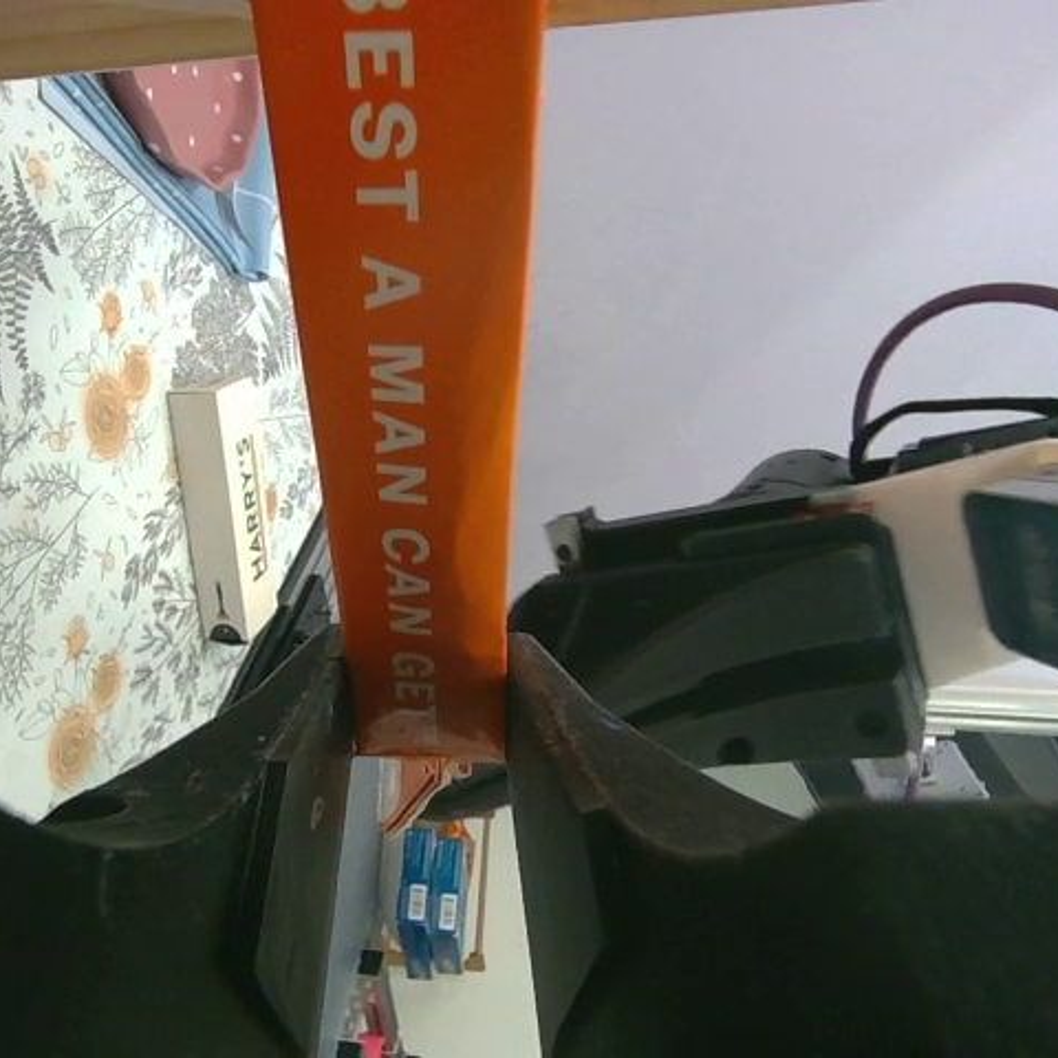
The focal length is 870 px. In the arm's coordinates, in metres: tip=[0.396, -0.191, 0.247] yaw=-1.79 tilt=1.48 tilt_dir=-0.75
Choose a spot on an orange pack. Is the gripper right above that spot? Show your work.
Orange pack: pixel (400, 100)
Where the gripper would land: left of the image
Error right in the image ≈ -0.080 m (measured in the arm's xy plane; from this camera angle, the point appears right of the landing spot)
Error up in the image ≈ 0.046 m
Image right, in the arm's axes = (cos(yaw), sin(yaw)) = (cos(-1.79), sin(-1.79)) = (-0.217, -0.976)
Image up, in the arm's axes = (-sin(yaw), cos(yaw)) = (0.976, -0.217)
Move = error right * image right + error up * image up = -0.080 * (-0.217, -0.976) + 0.046 * (0.976, -0.217) = (0.062, 0.068) m
Goal = tip + move = (0.396, -0.191) + (0.062, 0.068) = (0.458, -0.123) m
Length of the move = sqrt(0.062^2 + 0.068^2) = 0.092 m
Lined up (within 0.02 m)? 0.092 >= 0.02, so no
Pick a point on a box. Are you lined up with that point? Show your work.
Box: pixel (219, 446)
Where the gripper would land: left of the image
Error right in the image ≈ 0.334 m
Error up in the image ≈ 0.131 m
Image right, in the arm's axes = (cos(yaw), sin(yaw)) = (cos(-1.79), sin(-1.79)) = (-0.217, -0.976)
Image up, in the arm's axes = (-sin(yaw), cos(yaw)) = (0.976, -0.217)
Move = error right * image right + error up * image up = 0.334 * (-0.217, -0.976) + 0.131 * (0.976, -0.217) = (0.055, -0.354) m
Goal = tip + move = (0.396, -0.191) + (0.055, -0.354) = (0.451, -0.545) m
Length of the move = sqrt(0.055^2 + (-0.354)^2) = 0.358 m
Lined up (within 0.02 m)? 0.358 >= 0.02, so no
